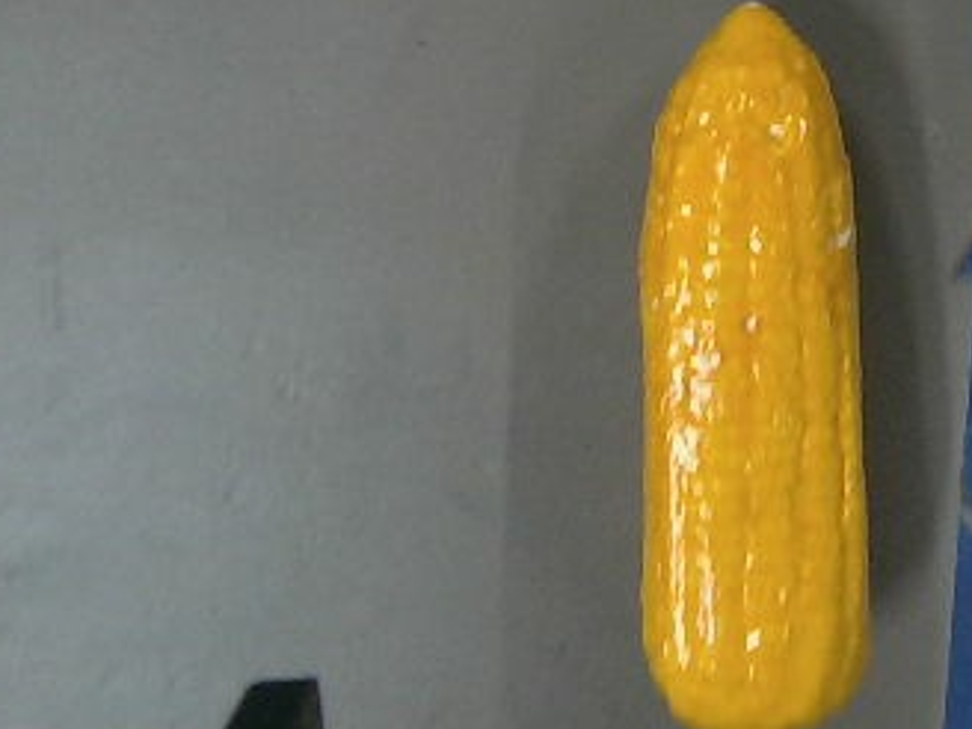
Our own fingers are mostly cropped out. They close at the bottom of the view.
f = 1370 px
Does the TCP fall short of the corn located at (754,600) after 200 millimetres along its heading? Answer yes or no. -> No.
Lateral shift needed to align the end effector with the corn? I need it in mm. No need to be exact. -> 8 millimetres right.
